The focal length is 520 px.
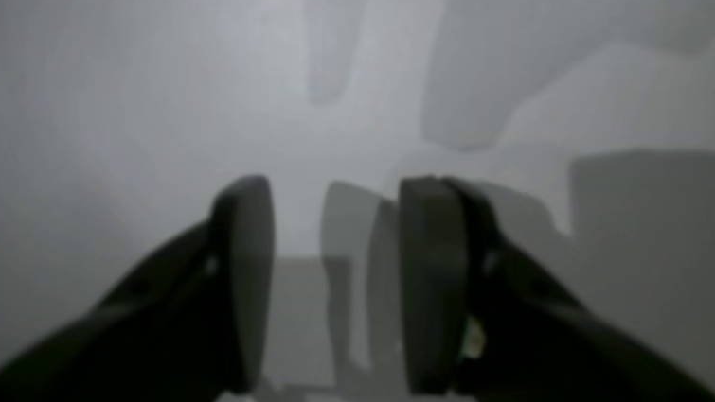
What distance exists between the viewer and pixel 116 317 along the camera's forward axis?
0.241 ft

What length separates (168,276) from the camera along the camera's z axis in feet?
0.278

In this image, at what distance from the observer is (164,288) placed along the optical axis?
0.081 meters

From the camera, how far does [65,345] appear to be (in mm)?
66
